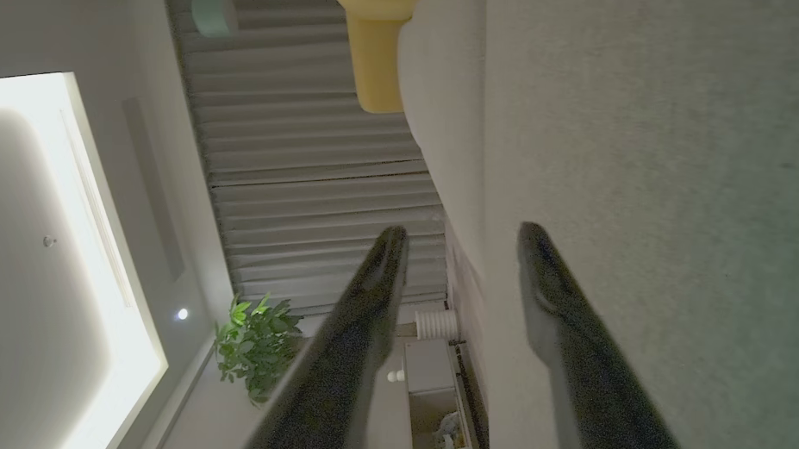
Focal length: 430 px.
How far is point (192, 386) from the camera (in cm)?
340.3
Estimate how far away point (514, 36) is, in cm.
26.6
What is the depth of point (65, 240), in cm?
250.7
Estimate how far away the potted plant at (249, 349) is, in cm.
328.1
